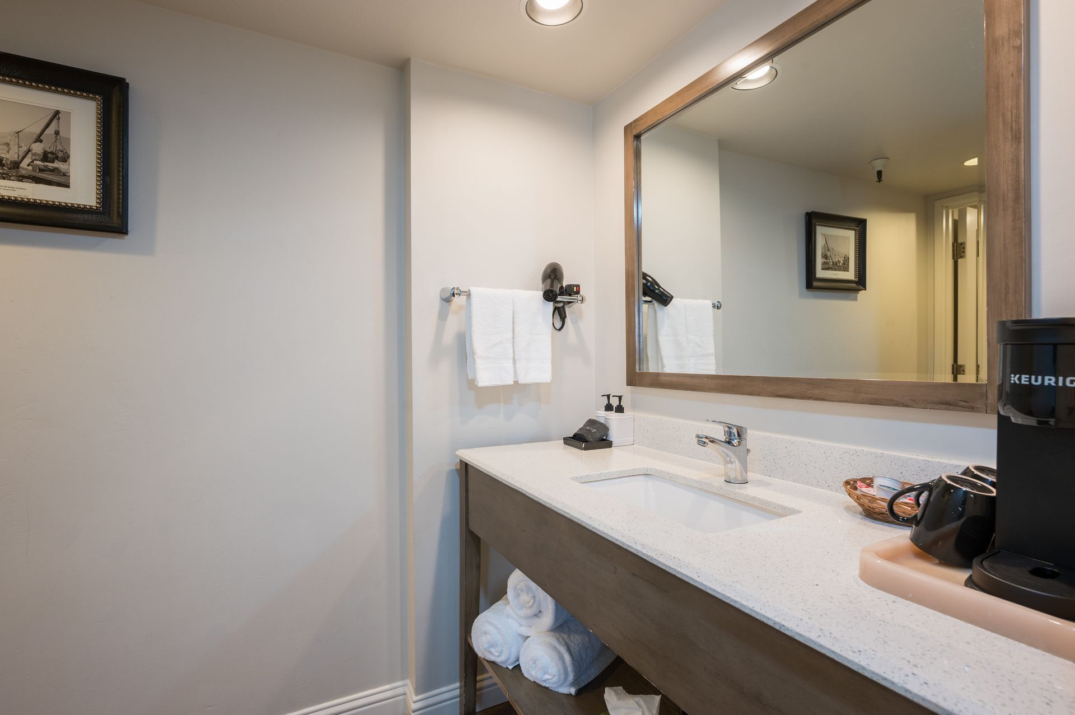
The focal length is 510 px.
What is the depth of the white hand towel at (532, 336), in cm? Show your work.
Endpoints: (532, 291), (533, 383)
True span ≈ 31.3 cm
Span in pixels = √((533 − 532)² + (383 − 291)²) = 92 px
Depth = focal length × true span / span in pixels = 510 × 31.3 / 92 = 173.5 cm
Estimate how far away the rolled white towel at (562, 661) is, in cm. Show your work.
Endpoints: (529, 636), (585, 685)
True span ≈ 19.0 cm
Span in pixels = √((585 − 529)² + (685 − 636)²) = 74 px
Depth = focal length × true span / span in pixels = 510 × 19.0 / 74 = 130.9 cm
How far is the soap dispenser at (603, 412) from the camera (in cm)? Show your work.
Endpoints: (610, 394), (601, 422)
True span ≈ 9.9 cm
Span in pixels = √((610 − 601)² + (422 − 394)²) = 29 px
Depth = focal length × true span / span in pixels = 510 × 9.9 / 29 = 174.1 cm
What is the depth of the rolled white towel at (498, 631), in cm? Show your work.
Endpoints: (484, 611), (510, 668)
True span ≈ 17.5 cm
Span in pixels = √((510 − 484)² + (668 − 611)²) = 63 px
Depth = focal length × true span / span in pixels = 510 × 17.5 / 63 = 141.7 cm
